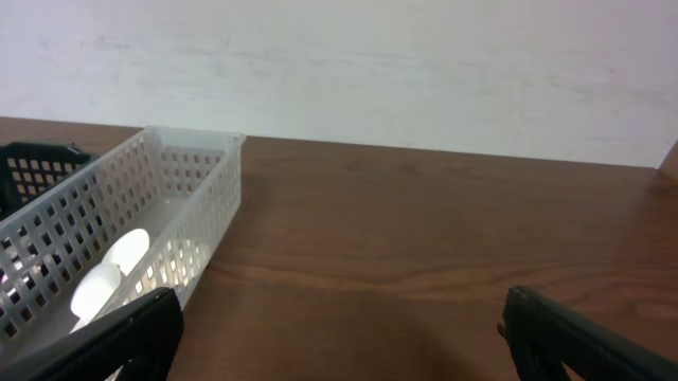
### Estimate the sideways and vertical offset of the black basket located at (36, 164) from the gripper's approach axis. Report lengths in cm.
left 32.7 centimeters, down 5.8 centimeters

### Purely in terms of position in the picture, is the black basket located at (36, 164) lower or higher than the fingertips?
higher

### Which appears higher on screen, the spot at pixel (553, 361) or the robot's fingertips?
the robot's fingertips

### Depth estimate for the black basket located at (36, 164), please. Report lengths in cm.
~36.9 centimeters

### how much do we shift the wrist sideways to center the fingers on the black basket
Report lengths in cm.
left 32.7 centimeters

